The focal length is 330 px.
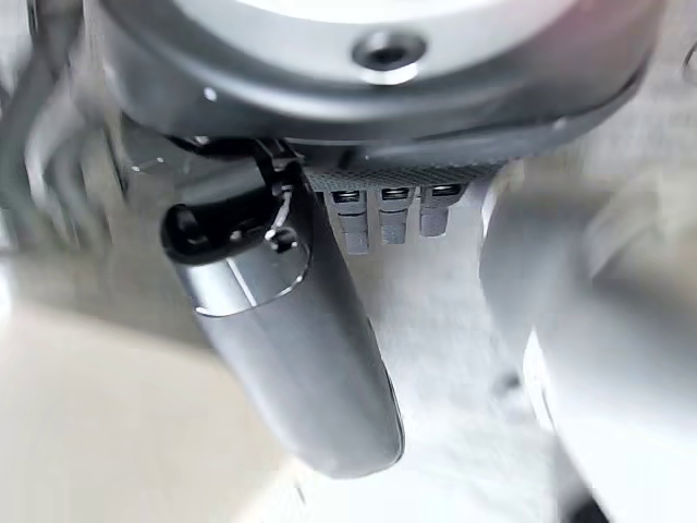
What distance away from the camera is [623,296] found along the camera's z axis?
0.132m

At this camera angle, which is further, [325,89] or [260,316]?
[260,316]

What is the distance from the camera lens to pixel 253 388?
3.09 inches

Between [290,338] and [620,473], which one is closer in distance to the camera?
[290,338]

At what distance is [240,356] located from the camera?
0.237 ft

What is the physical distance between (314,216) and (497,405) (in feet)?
2.216

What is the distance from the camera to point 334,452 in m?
0.091

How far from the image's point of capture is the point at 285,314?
0.221 feet

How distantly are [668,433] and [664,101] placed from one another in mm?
619

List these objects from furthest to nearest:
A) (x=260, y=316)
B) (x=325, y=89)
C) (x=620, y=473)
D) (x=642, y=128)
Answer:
(x=642, y=128) → (x=620, y=473) → (x=260, y=316) → (x=325, y=89)

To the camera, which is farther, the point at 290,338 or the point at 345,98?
the point at 290,338

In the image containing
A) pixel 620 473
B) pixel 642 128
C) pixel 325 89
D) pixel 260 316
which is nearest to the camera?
pixel 325 89

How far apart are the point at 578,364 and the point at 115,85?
17.1 cm

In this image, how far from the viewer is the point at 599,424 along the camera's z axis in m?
0.126

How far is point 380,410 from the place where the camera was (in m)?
0.090

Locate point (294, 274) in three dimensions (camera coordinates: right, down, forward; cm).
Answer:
(-1.0, 0.0, 6.4)

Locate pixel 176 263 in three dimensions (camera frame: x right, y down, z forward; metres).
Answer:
(-0.031, -0.002, 0.060)

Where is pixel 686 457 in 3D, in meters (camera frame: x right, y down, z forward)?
(0.104, 0.056, 0.099)

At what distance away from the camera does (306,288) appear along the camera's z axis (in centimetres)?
6.7

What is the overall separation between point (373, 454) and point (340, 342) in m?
0.042

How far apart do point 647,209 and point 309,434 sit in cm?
18.3

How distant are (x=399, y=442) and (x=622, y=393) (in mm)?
85

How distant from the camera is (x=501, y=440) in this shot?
2.057ft
